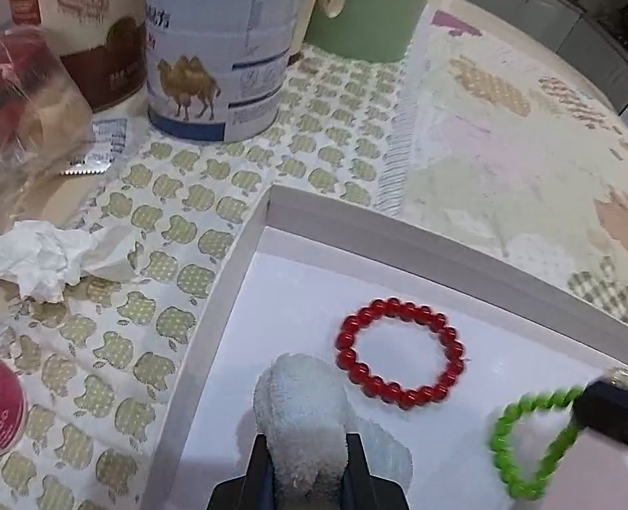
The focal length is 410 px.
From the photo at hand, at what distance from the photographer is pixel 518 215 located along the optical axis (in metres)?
0.30

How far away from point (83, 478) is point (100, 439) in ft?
0.07

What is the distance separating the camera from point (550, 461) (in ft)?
0.53

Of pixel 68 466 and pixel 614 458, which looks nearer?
pixel 68 466

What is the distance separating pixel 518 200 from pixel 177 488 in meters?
0.32

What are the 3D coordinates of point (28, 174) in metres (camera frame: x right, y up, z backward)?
(-0.168, 0.058, -0.203)

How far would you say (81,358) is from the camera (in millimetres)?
169

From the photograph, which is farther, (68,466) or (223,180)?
(223,180)

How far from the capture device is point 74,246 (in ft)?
0.59

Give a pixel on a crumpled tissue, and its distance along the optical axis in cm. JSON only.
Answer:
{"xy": [40, 260], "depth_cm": 16.7}

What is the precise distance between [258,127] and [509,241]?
197mm

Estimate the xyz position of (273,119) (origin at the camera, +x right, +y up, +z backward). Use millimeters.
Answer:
(-29, 101, -292)

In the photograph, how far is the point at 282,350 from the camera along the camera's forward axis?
0.634 ft

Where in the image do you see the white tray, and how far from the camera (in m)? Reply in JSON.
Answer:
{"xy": [456, 256], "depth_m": 0.223}

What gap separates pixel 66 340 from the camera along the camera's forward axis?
0.563 ft

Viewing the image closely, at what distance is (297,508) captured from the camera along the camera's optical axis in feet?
0.33

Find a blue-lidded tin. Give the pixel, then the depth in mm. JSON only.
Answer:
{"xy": [218, 18], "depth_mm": 199}

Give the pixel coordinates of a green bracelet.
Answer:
[534, 447]

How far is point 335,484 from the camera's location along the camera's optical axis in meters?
0.10

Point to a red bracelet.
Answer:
[400, 351]

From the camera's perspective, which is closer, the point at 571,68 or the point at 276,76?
the point at 276,76

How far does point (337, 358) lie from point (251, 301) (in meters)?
0.05

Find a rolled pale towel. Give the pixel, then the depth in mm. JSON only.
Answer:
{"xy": [302, 407], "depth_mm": 103}
